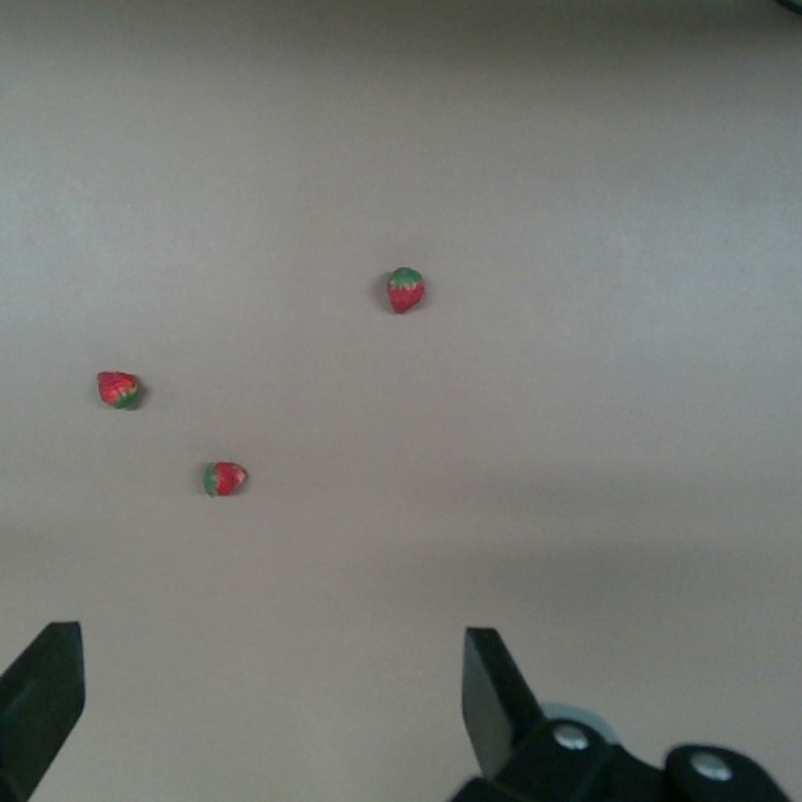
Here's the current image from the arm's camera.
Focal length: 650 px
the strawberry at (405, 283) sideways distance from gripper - right: 8.6 centimetres
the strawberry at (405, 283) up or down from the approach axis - up
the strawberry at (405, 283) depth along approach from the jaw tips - 40.2 centimetres
